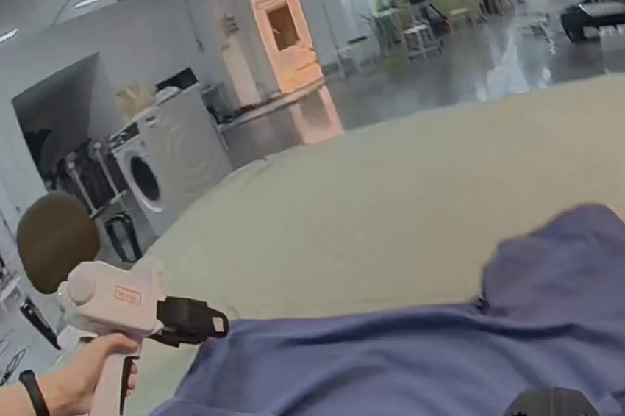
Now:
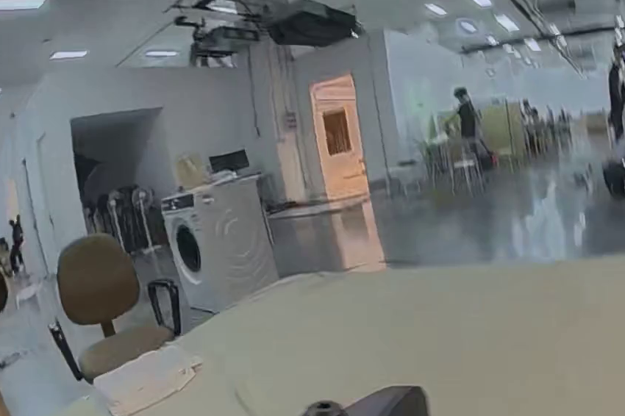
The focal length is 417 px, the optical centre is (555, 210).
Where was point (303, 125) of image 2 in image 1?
[245, 26]
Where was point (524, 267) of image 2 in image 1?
[482, 104]
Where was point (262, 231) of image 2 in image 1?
[214, 139]
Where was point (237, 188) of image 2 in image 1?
[181, 102]
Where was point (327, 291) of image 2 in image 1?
[277, 169]
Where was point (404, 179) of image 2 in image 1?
[357, 57]
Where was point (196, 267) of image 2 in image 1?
[156, 196]
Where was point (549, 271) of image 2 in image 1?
[507, 103]
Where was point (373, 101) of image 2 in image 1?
out of view
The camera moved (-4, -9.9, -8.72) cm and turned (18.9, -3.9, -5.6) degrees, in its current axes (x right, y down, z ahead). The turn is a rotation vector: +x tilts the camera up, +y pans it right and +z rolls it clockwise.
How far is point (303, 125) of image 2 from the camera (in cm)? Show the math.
Same point in image 1: (245, 26)
Lens distortion: too large to triangulate
Depth ~ 688.6 cm
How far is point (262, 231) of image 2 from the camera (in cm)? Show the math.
Same point in image 1: (214, 139)
Lens distortion: too large to triangulate
Depth ~ 250.6 cm
